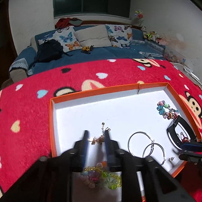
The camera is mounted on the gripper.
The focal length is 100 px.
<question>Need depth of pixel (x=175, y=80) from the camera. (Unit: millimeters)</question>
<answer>The depth is 281 mm.</answer>
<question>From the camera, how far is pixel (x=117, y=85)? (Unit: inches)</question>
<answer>8.8 in, roughly.</answer>
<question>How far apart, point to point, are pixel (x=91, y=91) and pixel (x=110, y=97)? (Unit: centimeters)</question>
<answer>Around 4.3 cm, point to point.</answer>
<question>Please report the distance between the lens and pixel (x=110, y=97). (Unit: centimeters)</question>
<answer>18.4 cm.</answer>
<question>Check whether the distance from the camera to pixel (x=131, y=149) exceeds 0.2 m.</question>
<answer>No.</answer>
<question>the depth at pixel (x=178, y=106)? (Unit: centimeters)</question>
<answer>It's 18.7 cm away.</answer>
